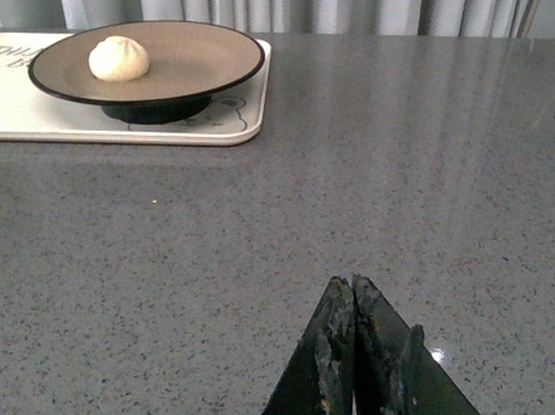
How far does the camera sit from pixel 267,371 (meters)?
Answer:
0.275 meters
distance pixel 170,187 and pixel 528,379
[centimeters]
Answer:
27.9 centimeters
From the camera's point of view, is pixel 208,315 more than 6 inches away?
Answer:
yes
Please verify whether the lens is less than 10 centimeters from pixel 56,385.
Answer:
no
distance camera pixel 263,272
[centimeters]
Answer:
33.6 centimeters
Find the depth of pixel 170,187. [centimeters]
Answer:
41.4 centimeters
